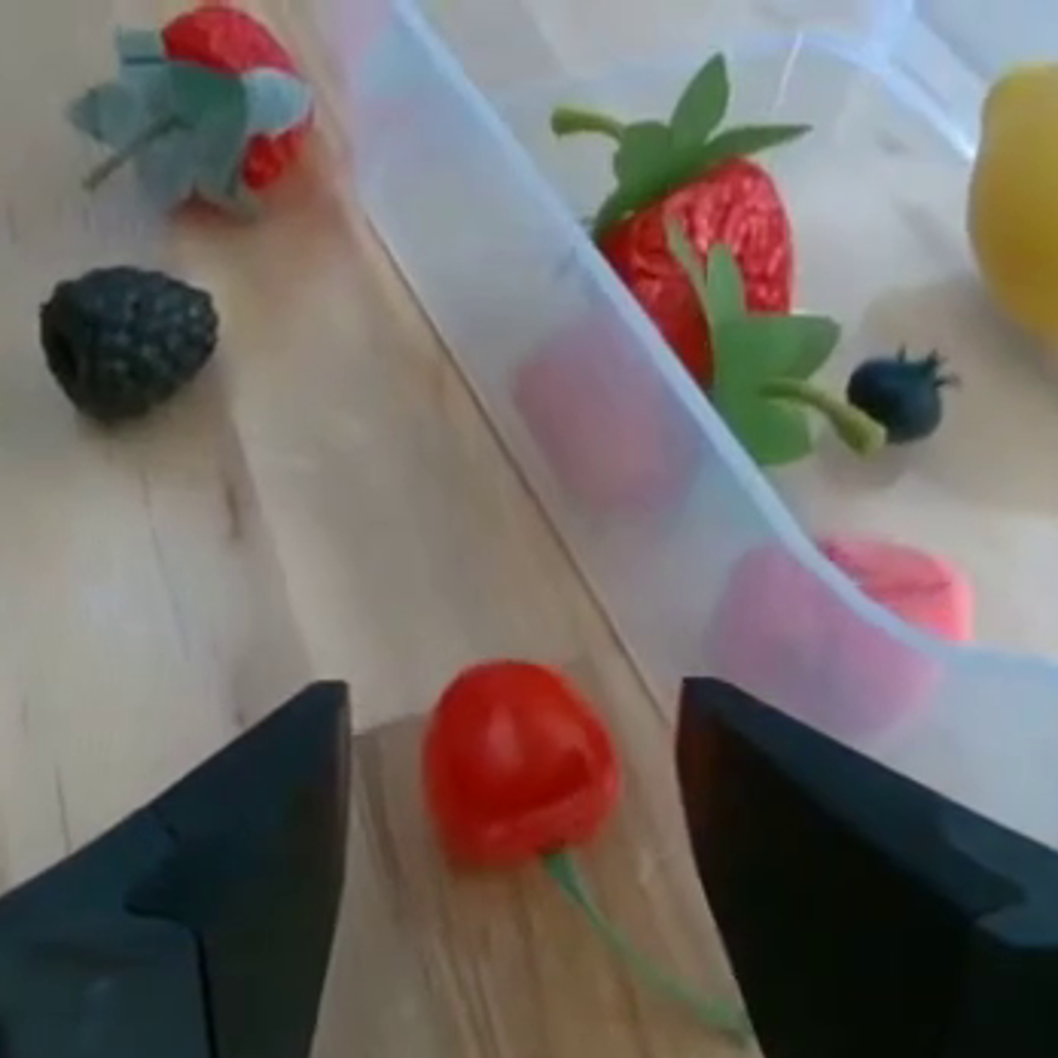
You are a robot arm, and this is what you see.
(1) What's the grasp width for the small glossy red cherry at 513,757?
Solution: 2.3 centimetres
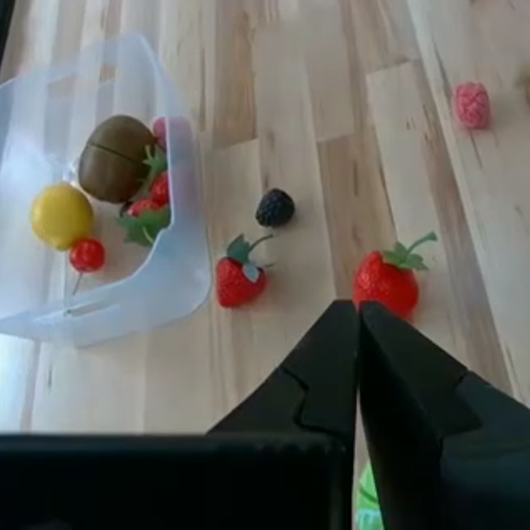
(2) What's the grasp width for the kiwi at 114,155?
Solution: 5.1 centimetres
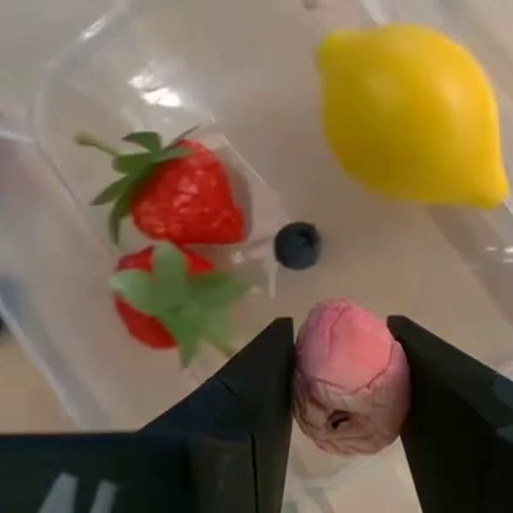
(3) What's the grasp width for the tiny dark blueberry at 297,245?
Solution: 1.5 centimetres
